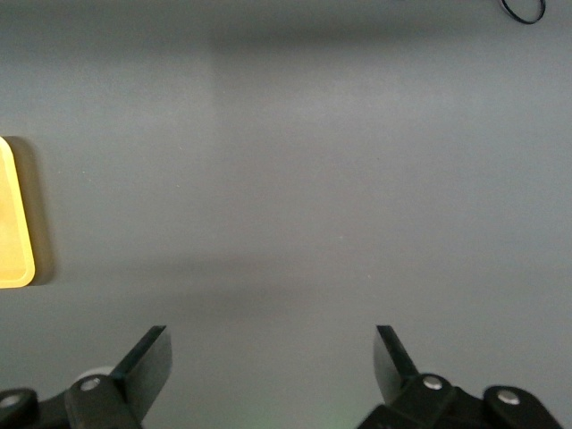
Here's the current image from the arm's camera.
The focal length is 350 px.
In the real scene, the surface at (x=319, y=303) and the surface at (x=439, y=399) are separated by 53.0 cm, point to point.
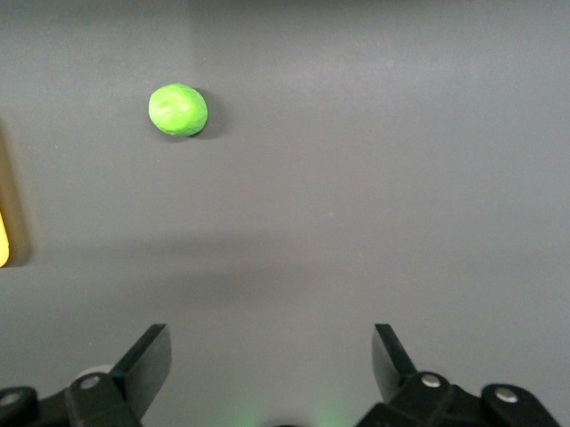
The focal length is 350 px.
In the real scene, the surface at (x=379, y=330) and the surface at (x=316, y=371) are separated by 54.0 cm, point to point.
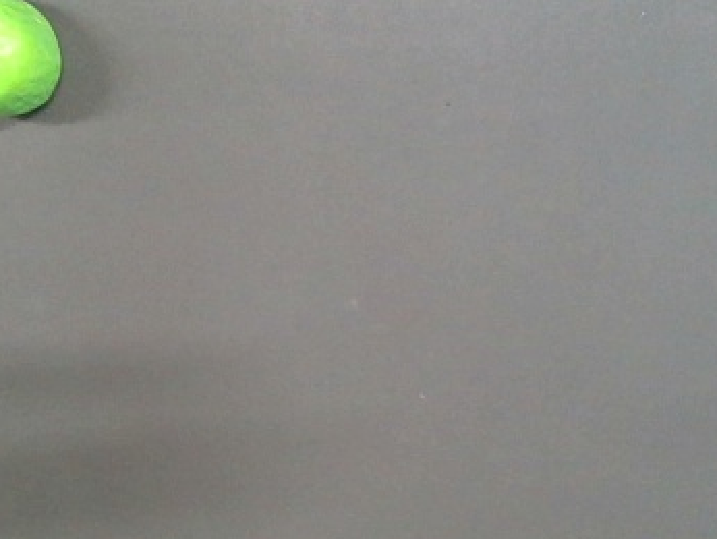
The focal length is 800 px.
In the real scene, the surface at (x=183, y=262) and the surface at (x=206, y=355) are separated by 6.8 cm, point to point.
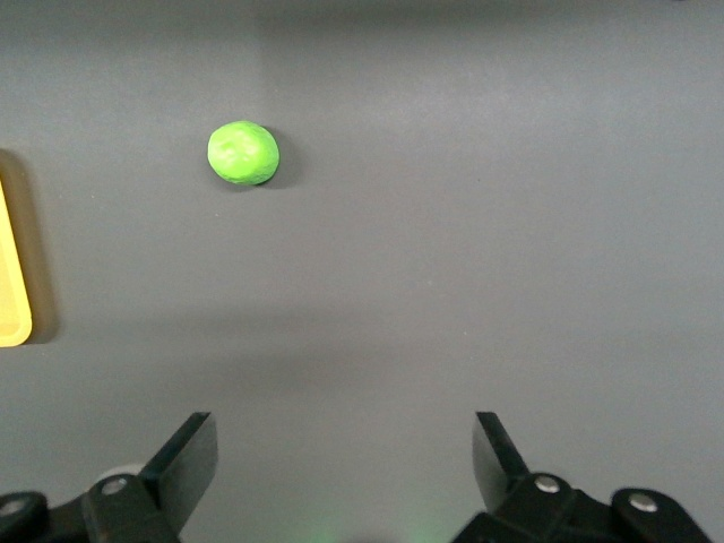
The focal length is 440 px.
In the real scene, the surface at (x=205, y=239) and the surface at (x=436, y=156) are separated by 31.6 cm, point to point.
